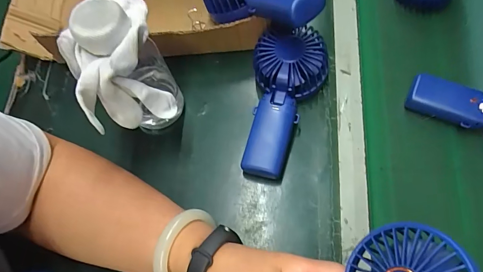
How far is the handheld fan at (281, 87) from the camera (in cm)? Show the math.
Opposite edges: (294, 28), (277, 182)
True size ≈ 17.5 cm
Size in the image = √((294 - 277)² + (182 - 28)²) = 155 px
Focal length ≈ 320 px
Distance from the camera = focal length × true size / size in the image = 320 × 17.5 / 155 = 36.1 cm
